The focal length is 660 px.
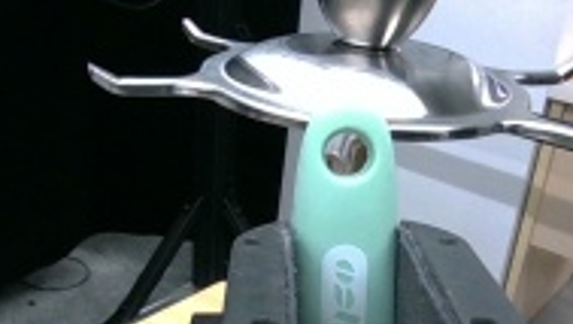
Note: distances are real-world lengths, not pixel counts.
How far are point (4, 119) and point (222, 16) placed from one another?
56.6cm

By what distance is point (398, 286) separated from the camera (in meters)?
0.103

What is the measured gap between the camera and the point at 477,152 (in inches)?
62.44

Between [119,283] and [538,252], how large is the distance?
1.153m

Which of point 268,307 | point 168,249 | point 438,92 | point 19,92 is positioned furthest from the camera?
point 168,249

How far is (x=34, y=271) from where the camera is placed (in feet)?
5.769

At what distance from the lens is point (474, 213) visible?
5.339 feet

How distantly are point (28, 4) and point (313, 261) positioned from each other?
1.574 metres

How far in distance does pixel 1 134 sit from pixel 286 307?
1631mm

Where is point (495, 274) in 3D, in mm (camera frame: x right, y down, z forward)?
(522, 281, 1622)

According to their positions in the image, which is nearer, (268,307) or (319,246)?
(268,307)

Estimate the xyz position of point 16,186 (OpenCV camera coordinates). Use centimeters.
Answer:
(-67.0, 6.2, 163.4)

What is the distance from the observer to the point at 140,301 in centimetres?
167.3

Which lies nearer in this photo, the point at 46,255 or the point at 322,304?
the point at 322,304

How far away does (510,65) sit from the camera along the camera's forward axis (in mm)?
1467

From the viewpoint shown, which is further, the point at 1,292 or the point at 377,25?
the point at 1,292

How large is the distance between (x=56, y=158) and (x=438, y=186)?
977mm

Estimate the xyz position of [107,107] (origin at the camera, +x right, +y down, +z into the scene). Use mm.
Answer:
(-476, -141, 1780)

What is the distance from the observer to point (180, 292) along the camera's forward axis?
185.5cm

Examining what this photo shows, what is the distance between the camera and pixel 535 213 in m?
1.558

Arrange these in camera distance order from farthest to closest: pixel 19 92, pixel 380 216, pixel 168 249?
pixel 168 249 > pixel 19 92 > pixel 380 216

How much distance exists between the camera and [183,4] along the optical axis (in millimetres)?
1796

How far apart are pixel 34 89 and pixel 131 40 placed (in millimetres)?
298
